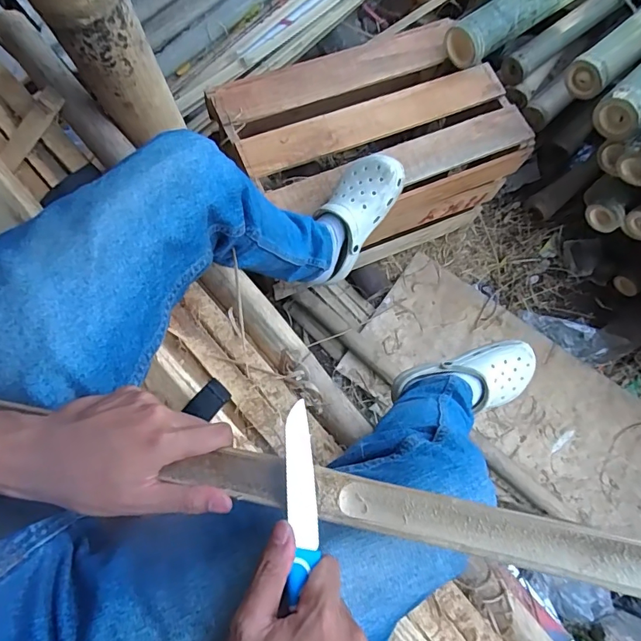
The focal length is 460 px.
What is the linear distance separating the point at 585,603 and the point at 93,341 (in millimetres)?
1252

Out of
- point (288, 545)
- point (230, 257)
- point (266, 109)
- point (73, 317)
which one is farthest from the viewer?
point (266, 109)

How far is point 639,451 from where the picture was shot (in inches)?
47.86

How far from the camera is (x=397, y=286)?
4.079 feet

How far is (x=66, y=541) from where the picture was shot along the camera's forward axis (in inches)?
13.05

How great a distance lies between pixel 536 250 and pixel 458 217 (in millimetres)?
297

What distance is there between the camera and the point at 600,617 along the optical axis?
3.508 ft

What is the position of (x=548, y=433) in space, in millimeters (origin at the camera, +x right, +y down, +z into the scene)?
(594, 294, 1198)

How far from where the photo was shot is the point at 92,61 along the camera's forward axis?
1.504 ft

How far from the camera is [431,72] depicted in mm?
1010

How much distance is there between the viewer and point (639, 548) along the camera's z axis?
0.887 feet

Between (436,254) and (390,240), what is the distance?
0.197 metres

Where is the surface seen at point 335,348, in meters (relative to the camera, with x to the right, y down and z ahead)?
(0.039, 0.072, 1.196)

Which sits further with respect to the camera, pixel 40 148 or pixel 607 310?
pixel 607 310

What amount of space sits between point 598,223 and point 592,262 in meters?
0.286

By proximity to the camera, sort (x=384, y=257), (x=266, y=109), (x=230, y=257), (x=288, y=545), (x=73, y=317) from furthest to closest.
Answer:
(x=384, y=257), (x=266, y=109), (x=230, y=257), (x=73, y=317), (x=288, y=545)

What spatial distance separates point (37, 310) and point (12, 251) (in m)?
0.056

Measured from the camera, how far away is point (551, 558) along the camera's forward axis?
27.7 centimetres

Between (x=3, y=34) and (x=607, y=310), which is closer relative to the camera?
(x=3, y=34)

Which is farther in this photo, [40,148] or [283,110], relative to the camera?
[283,110]

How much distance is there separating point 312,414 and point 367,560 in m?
0.205

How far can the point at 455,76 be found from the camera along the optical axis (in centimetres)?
99.0

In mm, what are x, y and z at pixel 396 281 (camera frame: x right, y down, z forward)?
(206, -107, 1244)
